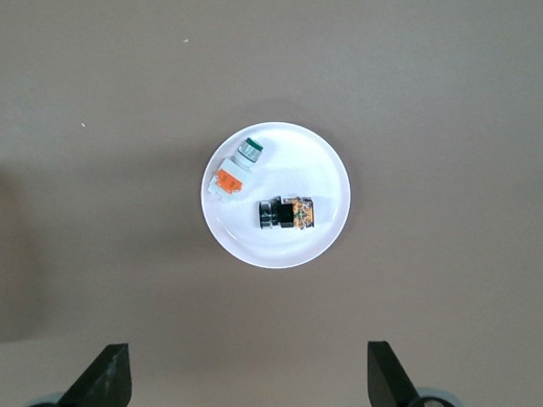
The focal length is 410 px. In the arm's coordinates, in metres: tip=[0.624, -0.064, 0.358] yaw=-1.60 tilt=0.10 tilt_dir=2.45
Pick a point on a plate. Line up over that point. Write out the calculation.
Plate: at (299, 164)
Where the gripper would land: (280, 196)
Error right in the picture ≈ 0.024 m
Error up in the picture ≈ 0.040 m
Picture right, in the arm's axes = (cos(yaw), sin(yaw)) = (cos(-1.60), sin(-1.60)) = (-0.029, -1.000)
Picture up, in the arm's axes = (-sin(yaw), cos(yaw)) = (1.000, -0.029)
Move = error right × picture right + error up × picture up = 0.024 × (-0.029, -1.000) + 0.040 × (1.000, -0.029) = (0.039, -0.025) m
Target = tip + move = (0.624, -0.064) + (0.039, -0.025) = (0.663, -0.089) m
Length of the move = √(0.039² + (-0.025)²) = 0.046 m
Lined up before the move (within 0.02 m)? 0.046 ≥ 0.02, so no
